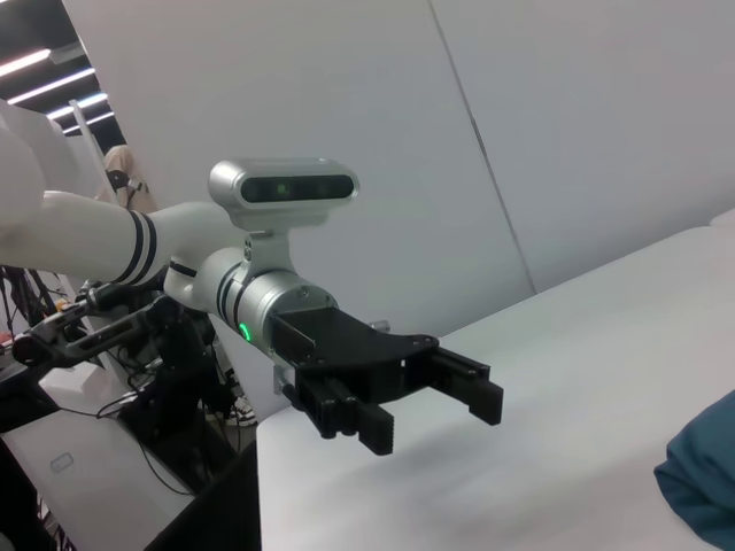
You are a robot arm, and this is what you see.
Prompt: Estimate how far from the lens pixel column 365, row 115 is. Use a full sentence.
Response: From the lens, pixel column 365, row 115 is about 86.0 centimeters away.

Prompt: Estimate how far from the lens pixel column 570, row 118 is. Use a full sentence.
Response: Measured from the camera, pixel column 570, row 118 is 88.6 centimeters away.

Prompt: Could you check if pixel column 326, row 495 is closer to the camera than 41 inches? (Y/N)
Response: Y.

